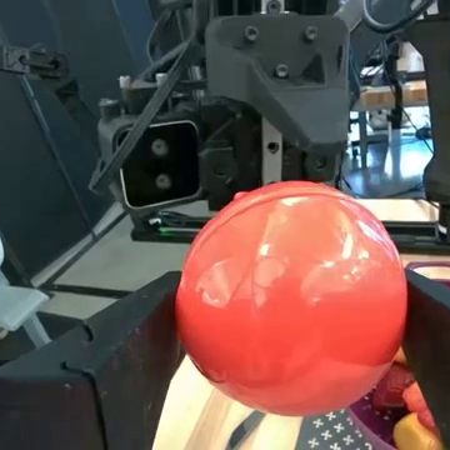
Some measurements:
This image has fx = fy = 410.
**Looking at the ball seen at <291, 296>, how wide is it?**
2.0 in.

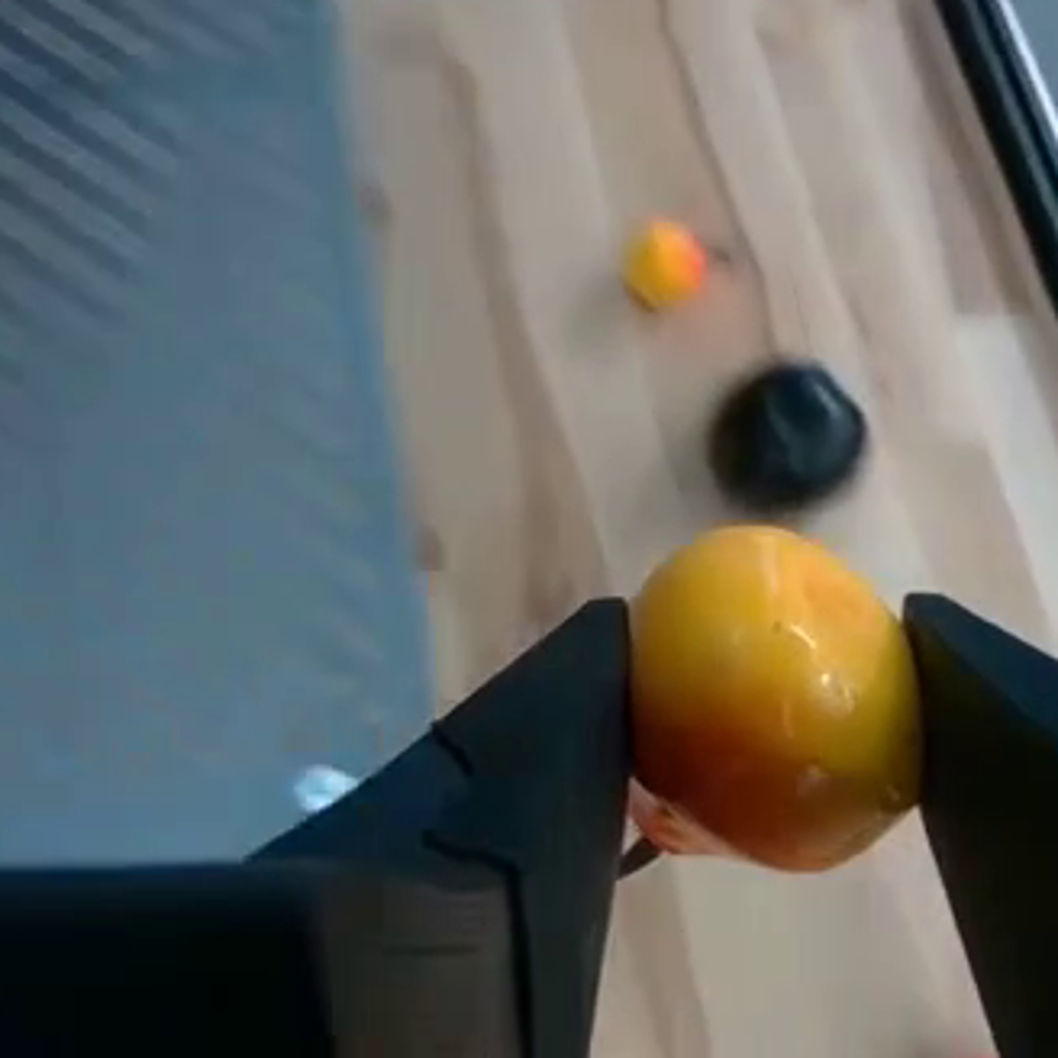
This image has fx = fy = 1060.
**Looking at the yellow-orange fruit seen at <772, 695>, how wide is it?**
1.0 in.

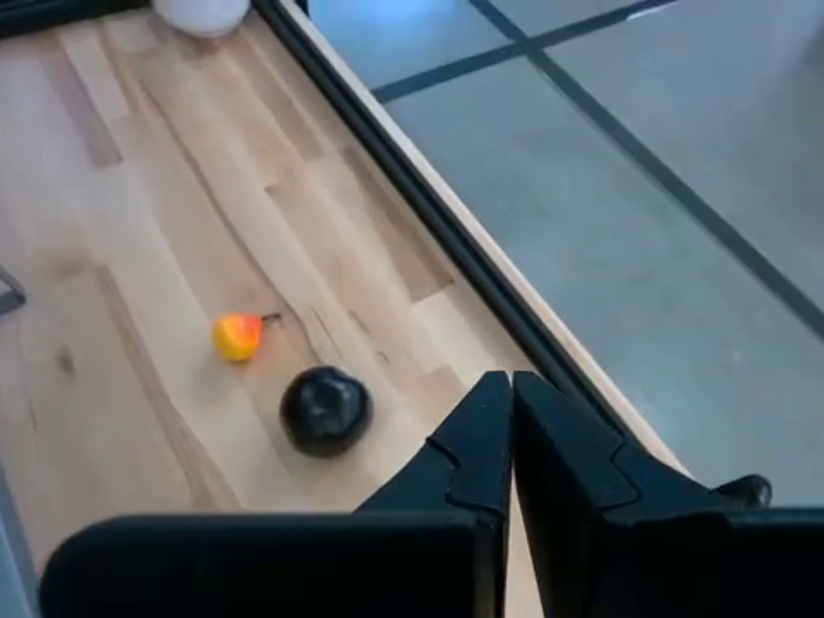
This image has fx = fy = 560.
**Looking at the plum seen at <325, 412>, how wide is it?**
2.1 in.

